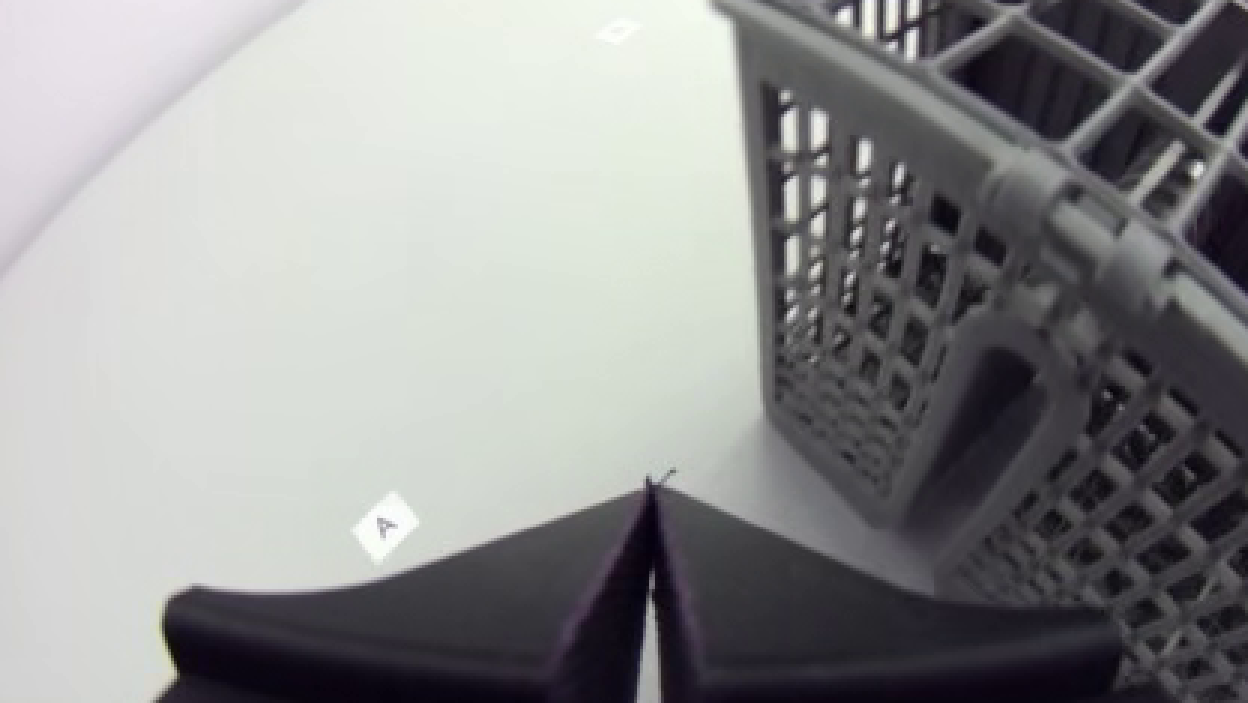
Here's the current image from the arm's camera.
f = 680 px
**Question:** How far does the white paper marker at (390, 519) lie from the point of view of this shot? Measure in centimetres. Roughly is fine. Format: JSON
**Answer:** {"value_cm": 17}

